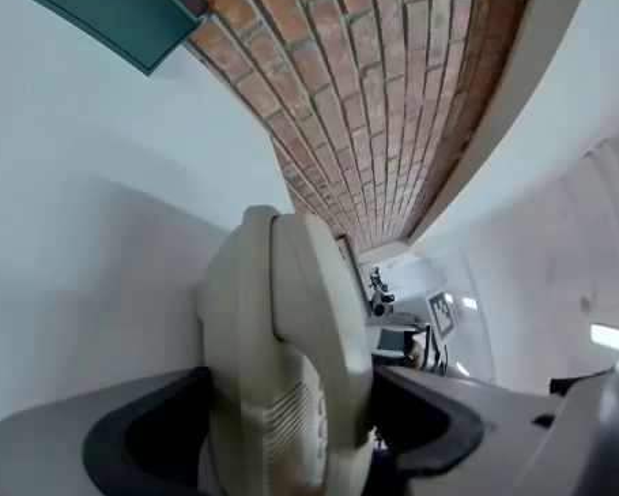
<question>Not the pixel distance, the real one: how far is the point at (429, 210) from the point at (136, 139) in inches? A rough figure will do.</question>
<answer>70 in</answer>
<question>Say whether the point at (333, 177) sits closer to the lens than the point at (450, 267) does. Return a boolean.</question>
<answer>True</answer>
<question>Need to know how much deeper the point at (474, 256) is than the point at (429, 210). (Unit: inches) A rough figure will do.</question>
<answer>41 in</answer>
<question>Guess how far the point at (150, 239) is from the lens. (Unit: inches) A rough figure will do.</question>
<answer>4 in</answer>
